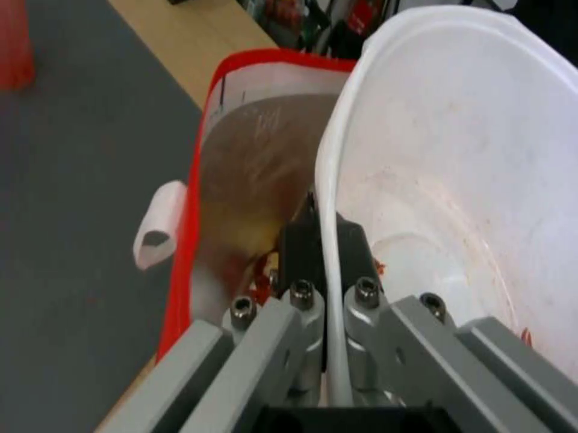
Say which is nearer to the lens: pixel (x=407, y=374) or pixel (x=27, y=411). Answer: Pixel (x=407, y=374) is in front.
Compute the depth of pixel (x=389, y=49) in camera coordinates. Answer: Pixel (x=389, y=49) sits about 5.8 in away.
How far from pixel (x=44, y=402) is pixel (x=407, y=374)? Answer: Estimated: 14.2 in.
